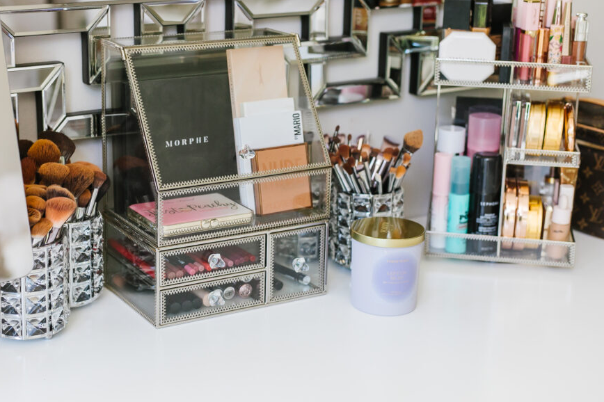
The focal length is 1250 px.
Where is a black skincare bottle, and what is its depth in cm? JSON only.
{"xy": [484, 200], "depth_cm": 165.2}
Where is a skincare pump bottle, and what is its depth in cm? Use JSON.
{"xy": [458, 203], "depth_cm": 166.4}
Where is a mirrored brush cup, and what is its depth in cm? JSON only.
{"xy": [33, 296], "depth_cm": 140.1}
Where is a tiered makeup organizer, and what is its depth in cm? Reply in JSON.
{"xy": [161, 179], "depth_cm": 144.1}
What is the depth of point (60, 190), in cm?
139.9
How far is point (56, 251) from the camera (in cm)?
140.9
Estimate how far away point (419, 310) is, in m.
1.527
